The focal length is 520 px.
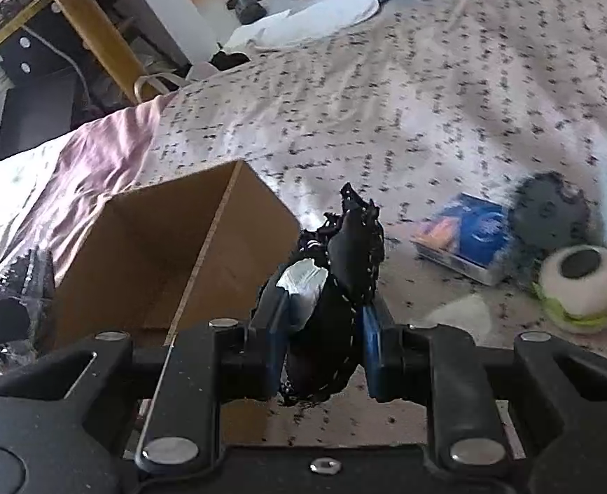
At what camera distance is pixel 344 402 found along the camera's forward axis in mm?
308

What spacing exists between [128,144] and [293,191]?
38.2 cm

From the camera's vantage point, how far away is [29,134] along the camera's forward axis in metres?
1.331

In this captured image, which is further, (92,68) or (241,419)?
(92,68)

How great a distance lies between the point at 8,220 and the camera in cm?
82.3

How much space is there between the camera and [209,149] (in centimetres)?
62.0

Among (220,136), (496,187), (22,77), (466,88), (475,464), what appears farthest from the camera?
(22,77)

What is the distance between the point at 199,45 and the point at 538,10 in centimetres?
164.5

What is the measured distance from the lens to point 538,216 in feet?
0.899

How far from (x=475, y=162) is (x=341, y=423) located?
0.708 feet

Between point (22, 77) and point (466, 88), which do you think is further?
point (22, 77)

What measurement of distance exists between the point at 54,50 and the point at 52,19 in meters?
0.149

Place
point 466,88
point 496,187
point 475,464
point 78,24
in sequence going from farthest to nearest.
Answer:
point 78,24 → point 466,88 → point 496,187 → point 475,464

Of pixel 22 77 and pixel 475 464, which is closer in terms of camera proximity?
pixel 475 464

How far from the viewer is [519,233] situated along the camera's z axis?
28.0 centimetres

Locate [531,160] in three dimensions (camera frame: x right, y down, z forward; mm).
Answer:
(164, -59, 347)

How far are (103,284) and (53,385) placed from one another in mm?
350

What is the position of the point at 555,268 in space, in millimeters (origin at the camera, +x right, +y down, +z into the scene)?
(137, 15, 262)

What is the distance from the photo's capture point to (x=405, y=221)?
0.384 m

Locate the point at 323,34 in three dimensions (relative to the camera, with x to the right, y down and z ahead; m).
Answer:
(0.062, -0.698, 1.626)

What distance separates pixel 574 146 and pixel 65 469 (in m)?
0.380

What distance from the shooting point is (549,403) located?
0.225ft

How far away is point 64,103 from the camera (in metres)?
1.307
